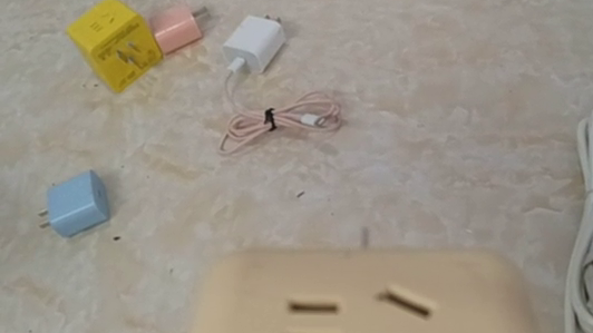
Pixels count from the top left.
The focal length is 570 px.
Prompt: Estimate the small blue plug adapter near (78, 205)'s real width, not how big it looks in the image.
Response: In reality, the small blue plug adapter near (78, 205) is 2.0 inches wide.

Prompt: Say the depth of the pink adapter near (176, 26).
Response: The camera sees the pink adapter near (176, 26) at a depth of 20.7 inches.

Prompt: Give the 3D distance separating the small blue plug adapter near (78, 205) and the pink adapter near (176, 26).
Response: The distance of the small blue plug adapter near (78, 205) from the pink adapter near (176, 26) is about 7.9 inches.

